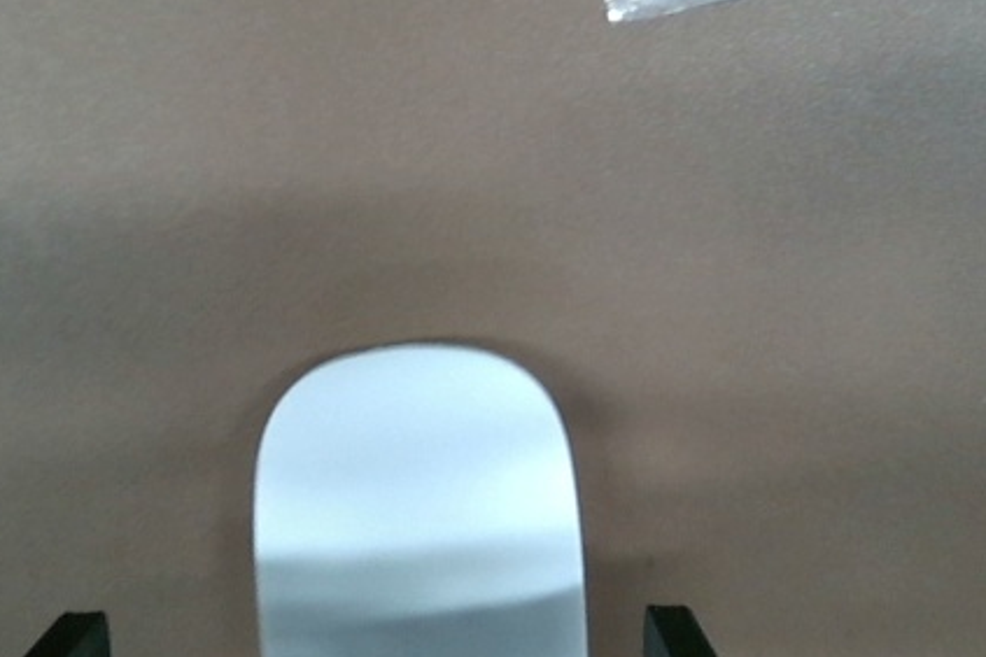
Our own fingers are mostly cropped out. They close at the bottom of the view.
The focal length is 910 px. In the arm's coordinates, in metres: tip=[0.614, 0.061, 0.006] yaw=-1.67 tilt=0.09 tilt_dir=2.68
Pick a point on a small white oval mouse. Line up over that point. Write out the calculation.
Small white oval mouse: at (418, 520)
Going straight down, the gripper lands at: (381, 626)
Error right in the picture ≈ 0.007 m
Error up in the picture ≈ 0.019 m
Picture right, in the arm's axes = (cos(yaw), sin(yaw)) = (cos(-1.67), sin(-1.67)) = (-0.099, -0.995)
Picture up, in the arm's axes = (-sin(yaw), cos(yaw)) = (0.995, -0.099)
Move = error right × picture right + error up × picture up = 0.007 × (-0.099, -0.995) + 0.019 × (0.995, -0.099) = (0.018, -0.009) m
New position = tip + move = (0.614, 0.061) + (0.018, -0.009) = (0.632, 0.052) m
Distance to move = √(0.018² + (-0.009)²) = 0.02012 m
Lined up to begin with (within 0.02 m)? 0.02012 ≥ 0.02, so no
